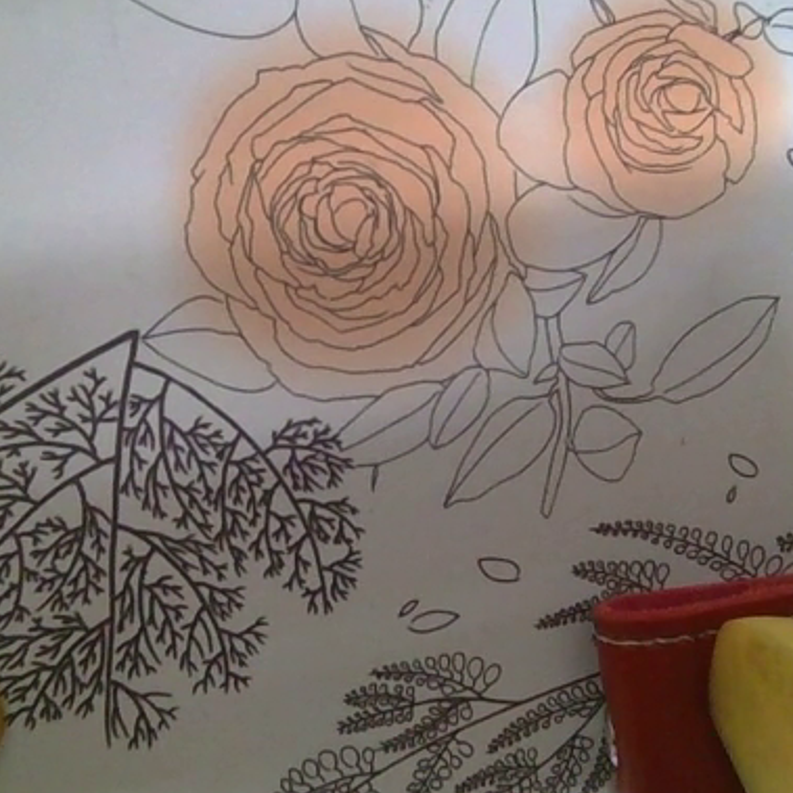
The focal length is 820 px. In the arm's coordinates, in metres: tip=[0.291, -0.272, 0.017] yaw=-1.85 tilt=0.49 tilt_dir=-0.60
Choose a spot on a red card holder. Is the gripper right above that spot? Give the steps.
Red card holder: at (678, 791)
Spot straight below the gripper: (363, 638)
Error right in the image ≈ 0.037 m
Error up in the image ≈ -0.019 m
Image right, in the arm's axes = (cos(yaw), sin(yaw)) = (cos(-1.85), sin(-1.85)) = (-0.276, -0.961)
Image up, in the arm's axes = (-sin(yaw), cos(yaw)) = (0.961, -0.276)
Move = error right × image right + error up × image up = 0.037 × (-0.276, -0.961) + (-0.019) × (0.961, -0.276) = (-0.028, -0.030) m
Goal = tip + move = (0.291, -0.272) + (-0.028, -0.030) = (0.263, -0.302) m
Length of the move = √((-0.028)² + (-0.030)²) = 0.041 m
Lined up (within 0.02 m)? 0.041 ≥ 0.02, so no
